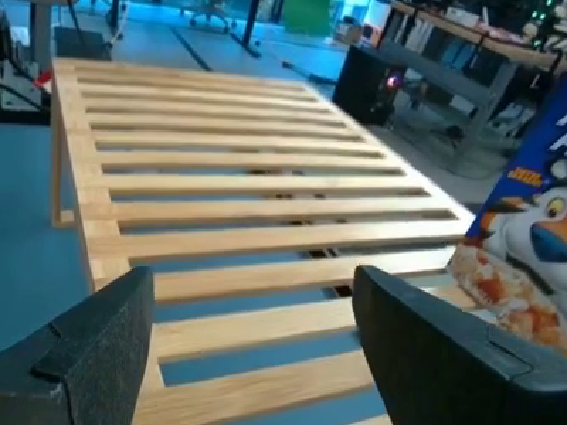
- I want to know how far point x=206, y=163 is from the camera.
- 284 mm.
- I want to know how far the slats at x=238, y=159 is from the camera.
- 301 mm.
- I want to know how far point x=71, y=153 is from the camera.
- 250 mm.
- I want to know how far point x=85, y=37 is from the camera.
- 2076 mm.
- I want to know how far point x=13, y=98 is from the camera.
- 594 mm.
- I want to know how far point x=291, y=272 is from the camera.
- 218 mm.
